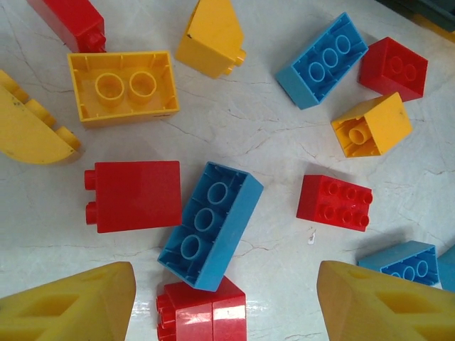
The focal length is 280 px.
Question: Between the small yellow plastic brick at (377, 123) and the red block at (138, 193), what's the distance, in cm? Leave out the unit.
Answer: 16

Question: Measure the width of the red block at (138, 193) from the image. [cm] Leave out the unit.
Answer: 4

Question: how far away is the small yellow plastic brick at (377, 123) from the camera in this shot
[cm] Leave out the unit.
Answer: 19

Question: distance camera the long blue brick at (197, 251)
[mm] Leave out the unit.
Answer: 143

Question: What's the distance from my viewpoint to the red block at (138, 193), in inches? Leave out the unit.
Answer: 5

